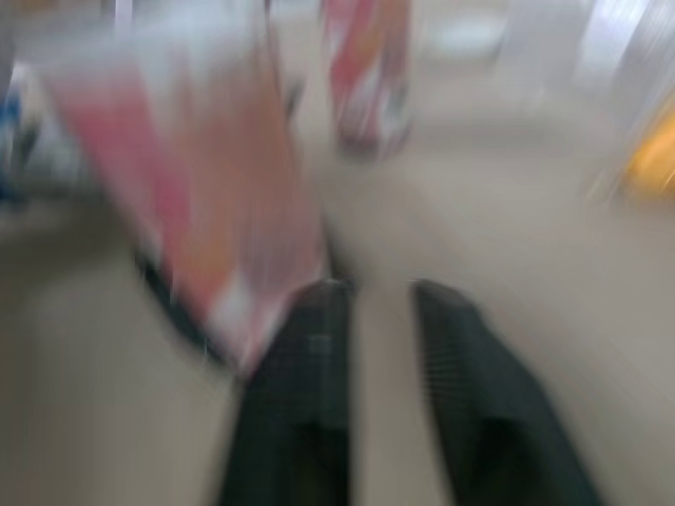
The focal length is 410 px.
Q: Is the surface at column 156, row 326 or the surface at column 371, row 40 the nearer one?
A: surface at column 156, row 326
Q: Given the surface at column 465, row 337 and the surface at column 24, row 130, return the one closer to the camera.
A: surface at column 465, row 337
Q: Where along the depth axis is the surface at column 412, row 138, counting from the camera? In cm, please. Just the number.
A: 37
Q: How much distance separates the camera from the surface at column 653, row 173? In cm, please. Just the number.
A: 27
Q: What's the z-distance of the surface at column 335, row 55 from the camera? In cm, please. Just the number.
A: 29
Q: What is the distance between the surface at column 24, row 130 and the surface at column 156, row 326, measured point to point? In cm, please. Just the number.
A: 15
